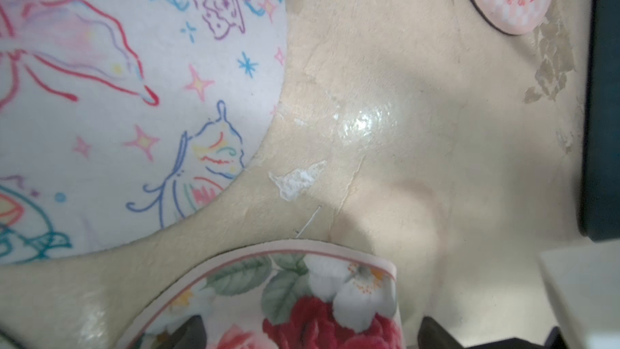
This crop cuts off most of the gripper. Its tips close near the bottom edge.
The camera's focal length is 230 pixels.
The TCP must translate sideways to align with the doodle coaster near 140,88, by 6 cm left.
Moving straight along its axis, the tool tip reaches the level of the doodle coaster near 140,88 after 3 cm.
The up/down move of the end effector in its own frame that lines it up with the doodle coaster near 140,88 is 8 cm up.
